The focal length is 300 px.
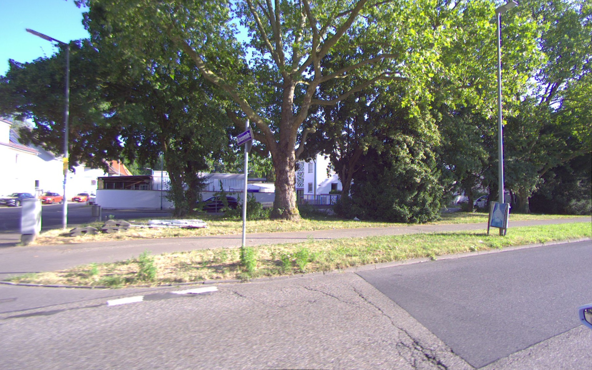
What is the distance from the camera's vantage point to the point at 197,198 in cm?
1840

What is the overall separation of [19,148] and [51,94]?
38.2m

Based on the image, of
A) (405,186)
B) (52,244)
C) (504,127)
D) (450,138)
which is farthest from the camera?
(504,127)

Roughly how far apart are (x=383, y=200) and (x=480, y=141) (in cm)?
1376

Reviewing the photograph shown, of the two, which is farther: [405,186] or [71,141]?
[405,186]

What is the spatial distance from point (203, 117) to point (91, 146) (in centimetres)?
683

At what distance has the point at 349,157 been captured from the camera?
20538 millimetres

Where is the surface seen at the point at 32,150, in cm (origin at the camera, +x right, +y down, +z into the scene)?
(-3600, -485, 4120)

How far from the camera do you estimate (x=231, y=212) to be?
16.7m

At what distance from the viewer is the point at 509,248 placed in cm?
915

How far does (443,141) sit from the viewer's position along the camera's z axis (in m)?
19.9

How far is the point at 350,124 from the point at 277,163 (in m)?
6.78

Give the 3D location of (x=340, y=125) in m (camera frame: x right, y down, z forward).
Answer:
(2.60, -3.69, 18.84)

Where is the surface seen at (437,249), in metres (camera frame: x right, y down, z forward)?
(3.79, 1.63, 8.23)

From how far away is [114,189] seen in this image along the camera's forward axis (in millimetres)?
27192

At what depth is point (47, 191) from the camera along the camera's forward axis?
40646 millimetres

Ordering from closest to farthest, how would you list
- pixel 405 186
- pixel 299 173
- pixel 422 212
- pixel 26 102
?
pixel 26 102, pixel 422 212, pixel 405 186, pixel 299 173

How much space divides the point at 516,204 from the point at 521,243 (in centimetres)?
2286

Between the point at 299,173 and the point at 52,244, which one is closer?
the point at 52,244

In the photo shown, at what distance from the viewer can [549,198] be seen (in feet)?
100.0

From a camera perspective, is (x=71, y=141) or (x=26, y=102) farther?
(x=71, y=141)

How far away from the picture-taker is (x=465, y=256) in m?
7.95

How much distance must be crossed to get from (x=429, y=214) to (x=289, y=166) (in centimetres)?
853
